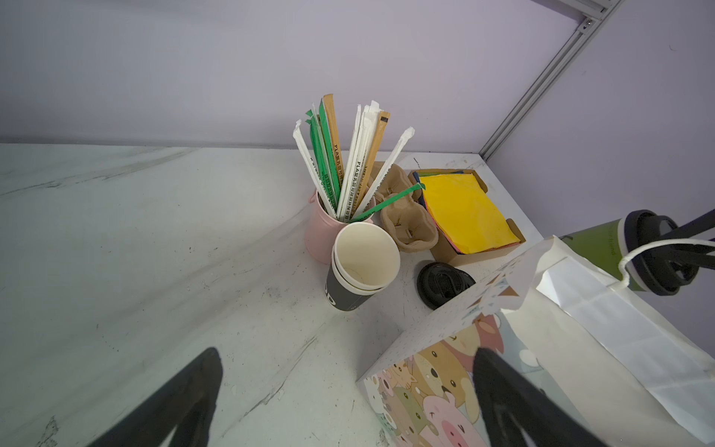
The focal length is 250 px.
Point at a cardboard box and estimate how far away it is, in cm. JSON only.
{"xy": [443, 250], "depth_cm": 48.9}
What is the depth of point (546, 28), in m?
0.581
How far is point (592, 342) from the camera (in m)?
0.221
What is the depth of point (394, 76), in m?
0.554
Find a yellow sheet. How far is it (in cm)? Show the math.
Pixel: (460, 207)
Edges: (436, 175), (491, 248)
Size in the image = √((491 − 436)² + (248 − 175)²) = 91 px
True size ≈ 19.2 cm
Depth = focal length × true size / size in the image = 250 × 19.2 / 91 = 52.7 cm
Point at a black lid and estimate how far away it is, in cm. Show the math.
Pixel: (443, 281)
Edges: (419, 294), (458, 269)
Size in the image = √((458 − 419)² + (294 − 269)²) = 46 px
True size ≈ 8.8 cm
Depth = focal length × true size / size in the image = 250 × 8.8 / 46 = 47.8 cm
